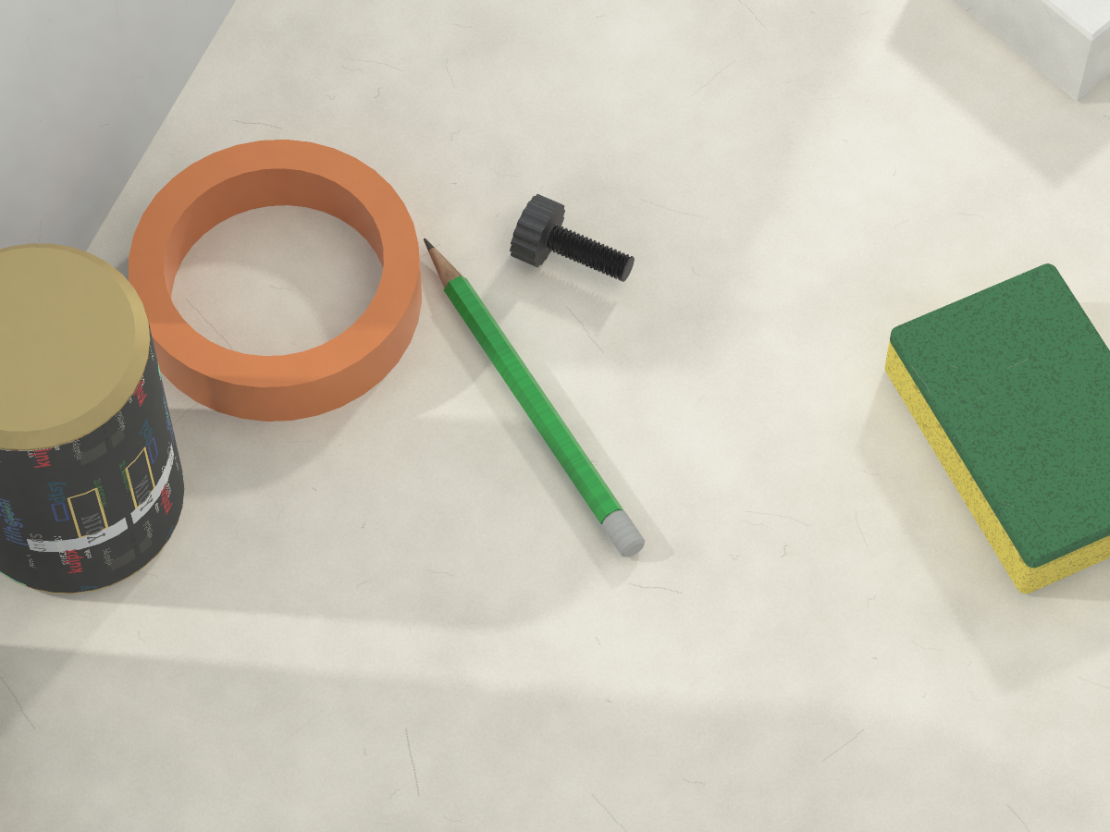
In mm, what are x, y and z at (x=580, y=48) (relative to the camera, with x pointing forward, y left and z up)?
(1166, -9, 135)

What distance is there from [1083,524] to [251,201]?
0.32 metres

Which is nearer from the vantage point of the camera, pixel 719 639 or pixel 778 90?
pixel 719 639

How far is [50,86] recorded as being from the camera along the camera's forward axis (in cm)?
104.0

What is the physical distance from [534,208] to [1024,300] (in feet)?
0.56

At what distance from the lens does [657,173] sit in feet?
3.74

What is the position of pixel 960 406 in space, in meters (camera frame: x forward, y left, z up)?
(1.063, -0.136, 0.003)

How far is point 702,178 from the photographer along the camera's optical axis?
1.14m

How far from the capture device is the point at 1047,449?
3.461 ft

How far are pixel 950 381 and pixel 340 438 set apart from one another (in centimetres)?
20.9

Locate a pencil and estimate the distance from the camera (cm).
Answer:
(538,408), 108.4 cm

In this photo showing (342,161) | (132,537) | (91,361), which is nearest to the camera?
(91,361)

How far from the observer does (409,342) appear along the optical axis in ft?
3.62

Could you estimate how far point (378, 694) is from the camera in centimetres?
104.2

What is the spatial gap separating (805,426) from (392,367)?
144 mm

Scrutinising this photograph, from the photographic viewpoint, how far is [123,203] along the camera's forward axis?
1.13 metres

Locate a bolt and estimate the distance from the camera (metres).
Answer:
[550, 236], 1.109 metres

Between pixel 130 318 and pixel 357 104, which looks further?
pixel 357 104

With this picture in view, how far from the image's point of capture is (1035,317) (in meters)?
1.08
